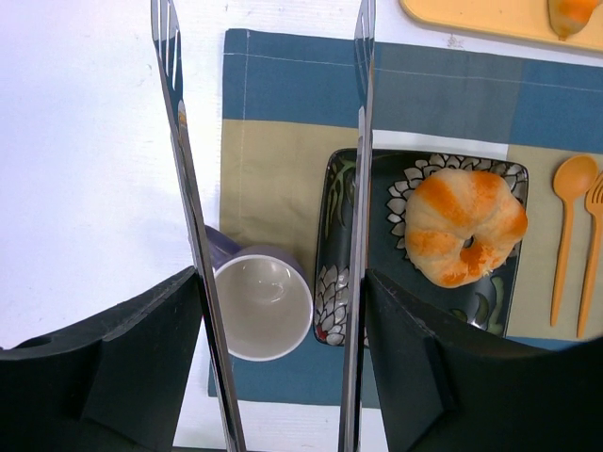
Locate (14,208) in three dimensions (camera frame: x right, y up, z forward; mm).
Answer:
(-279, 23, 358)

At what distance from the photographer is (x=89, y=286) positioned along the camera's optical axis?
37.1cm

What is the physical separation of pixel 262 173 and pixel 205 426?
0.277 meters

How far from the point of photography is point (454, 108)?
353 mm

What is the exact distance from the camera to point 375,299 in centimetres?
12.3

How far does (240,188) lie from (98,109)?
15.4 centimetres

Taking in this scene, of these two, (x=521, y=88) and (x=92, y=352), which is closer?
(x=92, y=352)

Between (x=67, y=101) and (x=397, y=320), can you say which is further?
(x=67, y=101)

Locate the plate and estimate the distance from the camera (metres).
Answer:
(415, 165), 0.346 metres

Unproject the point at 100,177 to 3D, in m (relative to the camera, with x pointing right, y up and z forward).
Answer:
(-0.193, 0.053, 0.356)

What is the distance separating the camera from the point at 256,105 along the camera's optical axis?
34.9 centimetres

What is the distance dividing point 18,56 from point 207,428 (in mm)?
415

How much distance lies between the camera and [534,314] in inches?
15.09

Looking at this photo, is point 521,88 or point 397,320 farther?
point 521,88

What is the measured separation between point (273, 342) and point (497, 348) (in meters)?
0.241

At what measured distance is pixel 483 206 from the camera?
310 millimetres

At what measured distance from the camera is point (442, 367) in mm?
68

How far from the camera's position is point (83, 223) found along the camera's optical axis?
36.2 cm
